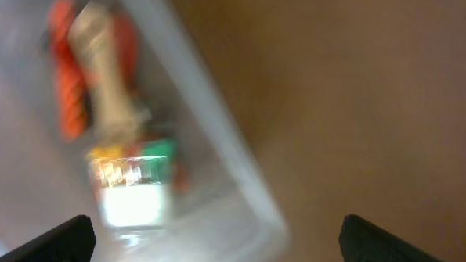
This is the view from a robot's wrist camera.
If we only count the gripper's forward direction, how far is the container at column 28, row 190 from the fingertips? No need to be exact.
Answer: Approximately 0.16 meters
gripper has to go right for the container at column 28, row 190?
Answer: No
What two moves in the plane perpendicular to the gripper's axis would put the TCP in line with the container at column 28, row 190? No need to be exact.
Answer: Left 0.21 meters / down 0.10 meters
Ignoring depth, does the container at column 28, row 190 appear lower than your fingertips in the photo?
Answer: No
